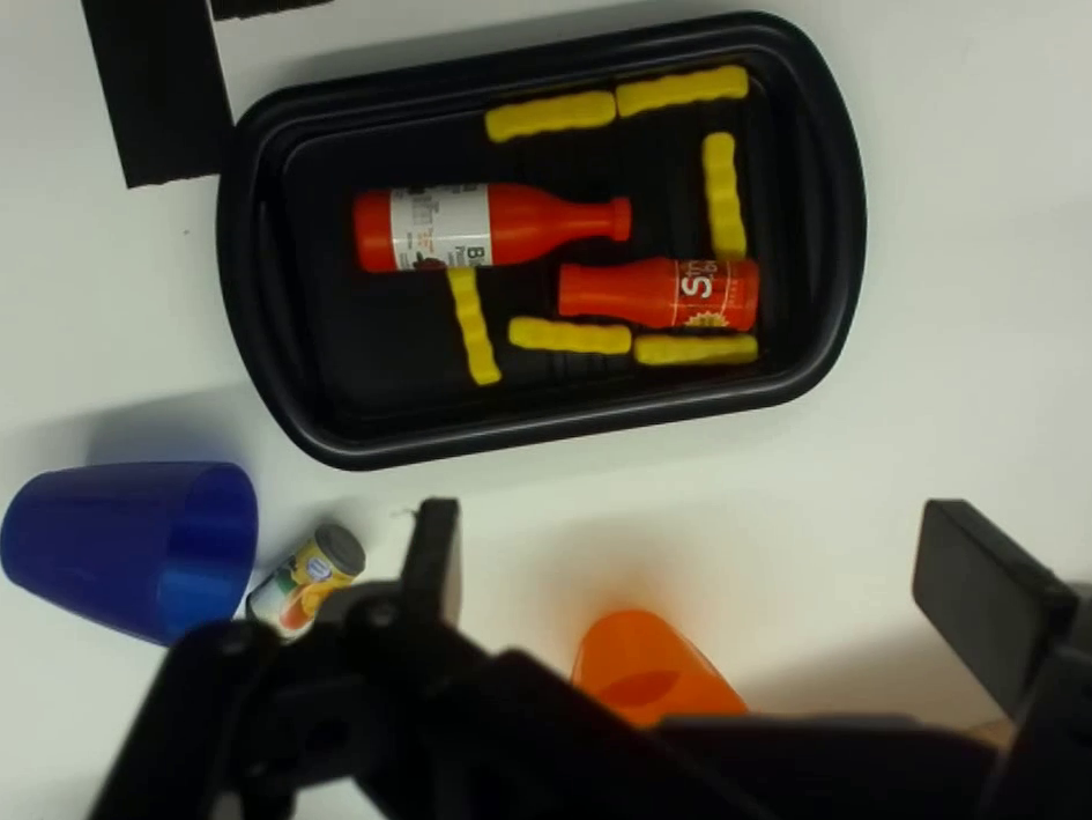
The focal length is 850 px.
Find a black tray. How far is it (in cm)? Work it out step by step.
Pixel: (357, 337)
Opposite edges: (223, 297), (864, 191)
Apparent size = √((864 − 223)² + (297 − 191)²) = 650 px
Actual size ≈ 25.9 cm
Depth = focal length × actual size ÷ apparent size = 850 × 25.9 ÷ 650 = 33.9 cm
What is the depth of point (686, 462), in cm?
38.6
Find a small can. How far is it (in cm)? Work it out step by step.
Pixel: (297, 583)
Opposite edges: (285, 560), (325, 599)
Apparent size = √((325 − 285)² + (599 − 560)²) = 56 px
Actual size ≈ 2.4 cm
Depth = focal length × actual size ÷ apparent size = 850 × 2.4 ÷ 56 = 36.4 cm
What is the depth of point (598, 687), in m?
0.334
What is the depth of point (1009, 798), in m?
0.074
